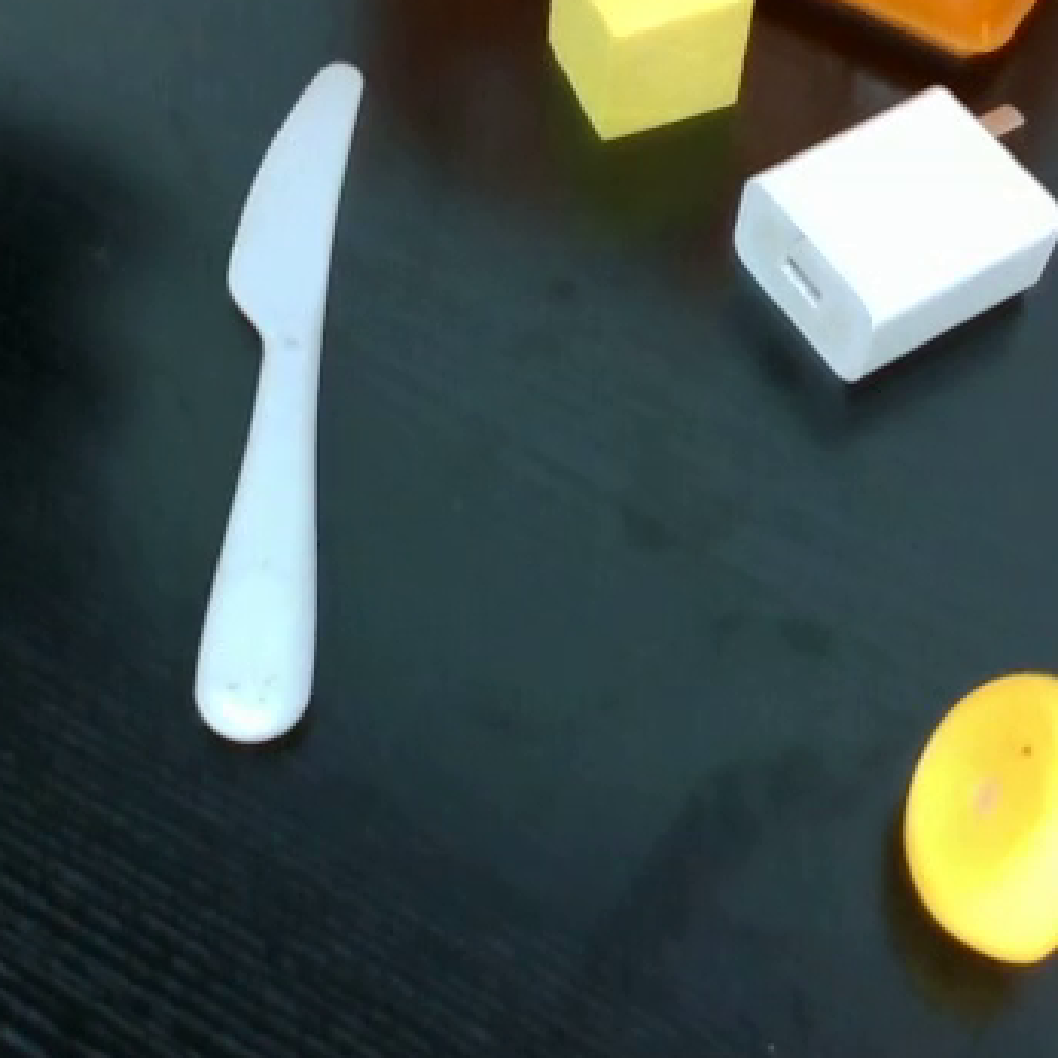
Question: Should someone behind the camera, looking the same way, grab the charger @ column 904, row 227 with their right or left hand to avoid reaching across their body?
[A] left
[B] right
Answer: B

Question: If this picture were projected onto a translucent screen, which side would the charger be on for someone watching from behind it: right or left?
[A] right
[B] left
Answer: B

